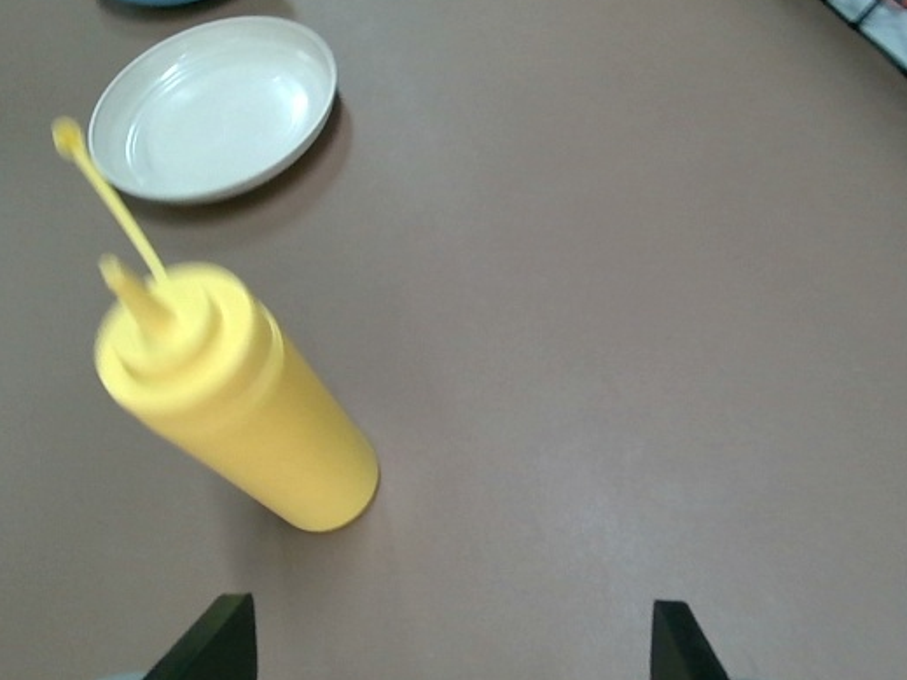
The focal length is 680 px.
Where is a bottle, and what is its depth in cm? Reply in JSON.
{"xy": [194, 357], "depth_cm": 23.6}
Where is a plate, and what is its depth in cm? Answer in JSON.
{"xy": [226, 102], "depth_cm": 54.8}
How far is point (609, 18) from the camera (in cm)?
54.5
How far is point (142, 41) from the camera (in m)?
0.609
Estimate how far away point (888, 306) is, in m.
0.396
